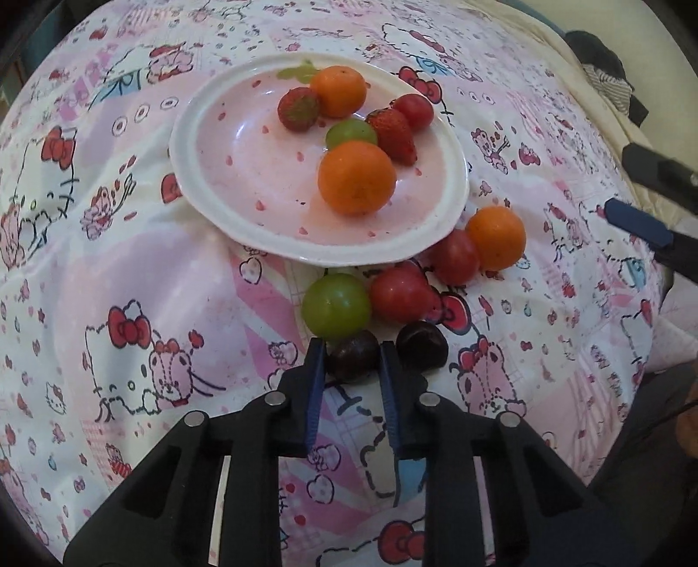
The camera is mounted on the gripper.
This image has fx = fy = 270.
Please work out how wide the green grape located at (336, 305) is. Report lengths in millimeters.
32

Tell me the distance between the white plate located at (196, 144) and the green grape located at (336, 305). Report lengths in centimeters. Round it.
13

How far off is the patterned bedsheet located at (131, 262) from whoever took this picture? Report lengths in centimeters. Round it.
10

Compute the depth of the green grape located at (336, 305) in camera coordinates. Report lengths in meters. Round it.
0.12

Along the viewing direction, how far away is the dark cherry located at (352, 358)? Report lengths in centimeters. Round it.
11

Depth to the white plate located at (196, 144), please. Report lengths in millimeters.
127

